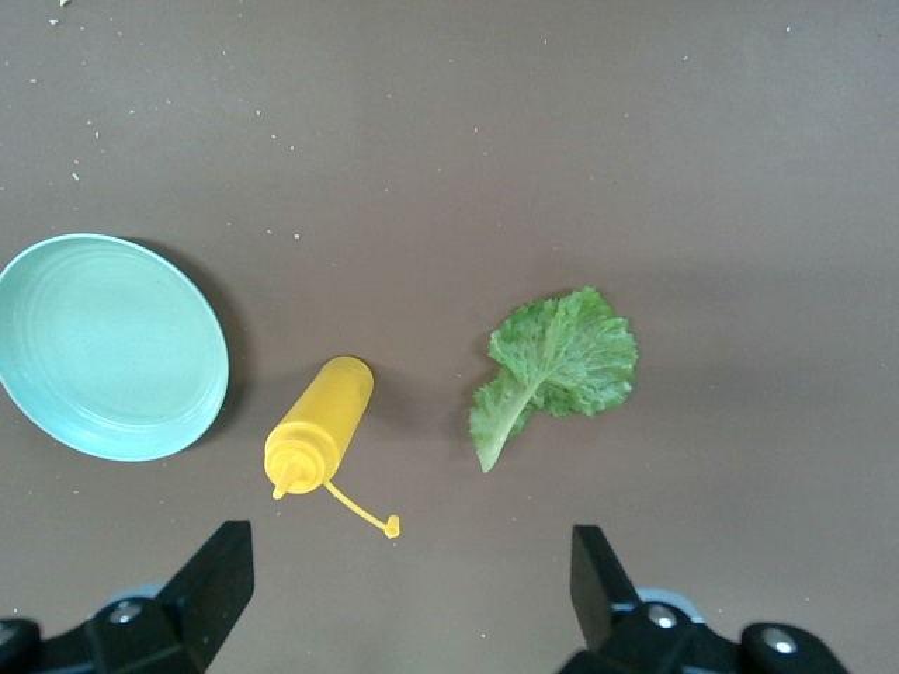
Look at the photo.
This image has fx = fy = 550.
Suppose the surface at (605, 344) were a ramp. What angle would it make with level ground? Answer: 8°
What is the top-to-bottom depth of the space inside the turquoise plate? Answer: 1.9cm
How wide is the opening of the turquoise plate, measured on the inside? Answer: 18.7cm
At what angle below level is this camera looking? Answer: 73°
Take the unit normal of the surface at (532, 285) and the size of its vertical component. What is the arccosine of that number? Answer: 0°
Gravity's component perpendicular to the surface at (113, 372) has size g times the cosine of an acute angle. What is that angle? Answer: 0°
